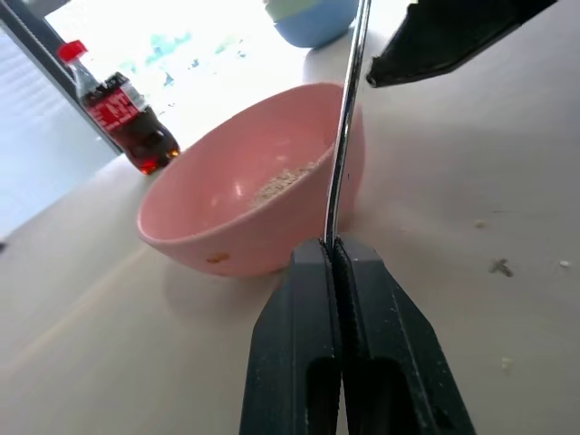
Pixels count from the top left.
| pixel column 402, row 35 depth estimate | 135 millimeters. |
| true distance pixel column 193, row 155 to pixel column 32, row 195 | 709 millimeters. |
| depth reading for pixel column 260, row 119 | 239 millimeters. |
